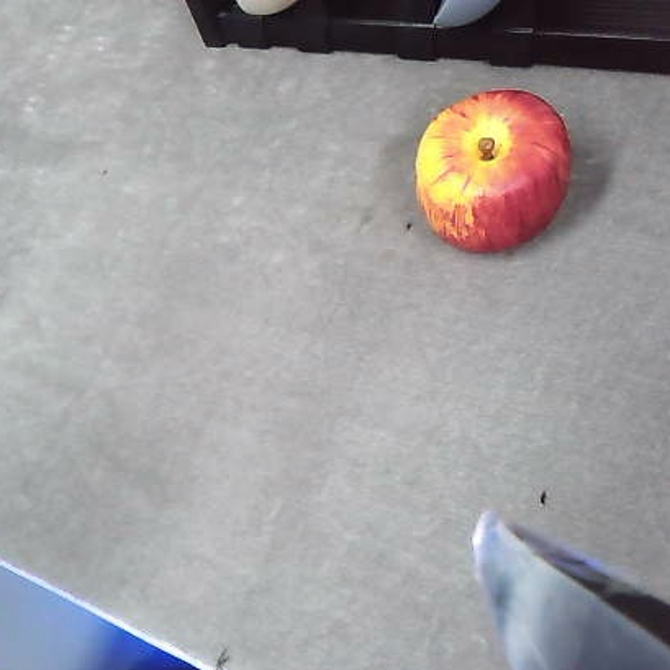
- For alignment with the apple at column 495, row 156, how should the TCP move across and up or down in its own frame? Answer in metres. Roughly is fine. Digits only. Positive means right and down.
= [0.12, -0.05]
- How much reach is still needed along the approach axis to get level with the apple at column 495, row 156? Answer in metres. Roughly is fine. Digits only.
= 0.24
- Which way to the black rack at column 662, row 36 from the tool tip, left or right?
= right
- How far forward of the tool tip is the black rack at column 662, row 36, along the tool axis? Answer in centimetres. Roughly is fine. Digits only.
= 31
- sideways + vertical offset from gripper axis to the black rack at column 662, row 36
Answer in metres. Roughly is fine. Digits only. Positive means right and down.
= [0.22, -0.10]
